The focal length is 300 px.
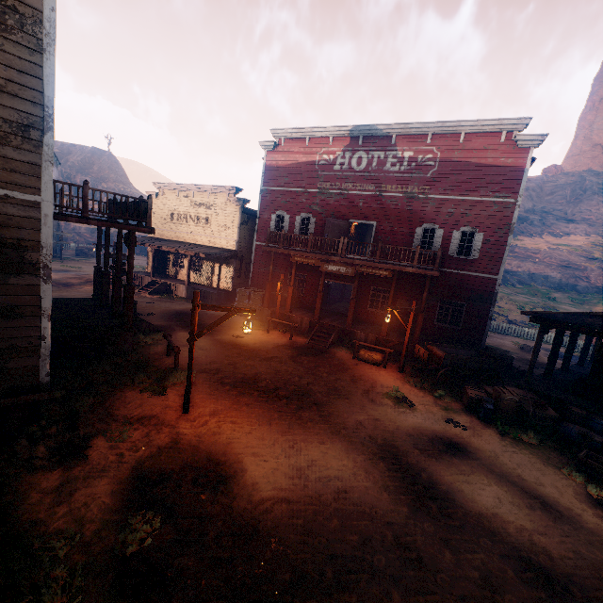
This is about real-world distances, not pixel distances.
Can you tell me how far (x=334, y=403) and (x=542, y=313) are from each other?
8.61 m

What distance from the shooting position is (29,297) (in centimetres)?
601

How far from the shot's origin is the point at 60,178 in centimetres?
6062

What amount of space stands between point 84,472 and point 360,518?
17.6 ft

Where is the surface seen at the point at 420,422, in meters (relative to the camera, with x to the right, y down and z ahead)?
(3.81, 3.87, 9.64)

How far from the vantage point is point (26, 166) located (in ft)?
18.3

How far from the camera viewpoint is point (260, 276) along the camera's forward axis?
22.8 m

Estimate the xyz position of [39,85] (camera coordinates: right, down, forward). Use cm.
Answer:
(-476, -392, 547)

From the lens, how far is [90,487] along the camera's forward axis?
18.1ft

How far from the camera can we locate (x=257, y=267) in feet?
74.8

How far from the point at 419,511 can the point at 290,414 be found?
13.4 feet

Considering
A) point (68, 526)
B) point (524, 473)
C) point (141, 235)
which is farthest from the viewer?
point (141, 235)

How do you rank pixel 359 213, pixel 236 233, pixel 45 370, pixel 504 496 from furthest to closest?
pixel 236 233 → pixel 359 213 → pixel 504 496 → pixel 45 370

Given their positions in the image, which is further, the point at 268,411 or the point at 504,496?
the point at 268,411

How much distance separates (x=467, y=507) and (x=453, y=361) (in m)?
6.64

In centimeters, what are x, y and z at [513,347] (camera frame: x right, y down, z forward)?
(1662, 357, 2358)

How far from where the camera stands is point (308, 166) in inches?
803

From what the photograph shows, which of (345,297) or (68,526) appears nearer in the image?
(68,526)

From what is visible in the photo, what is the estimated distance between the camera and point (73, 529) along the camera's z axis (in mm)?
4703

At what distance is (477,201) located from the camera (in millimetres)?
16328

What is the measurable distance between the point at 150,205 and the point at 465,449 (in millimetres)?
12839

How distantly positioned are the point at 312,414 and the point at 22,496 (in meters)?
6.52

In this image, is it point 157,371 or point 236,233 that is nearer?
point 157,371
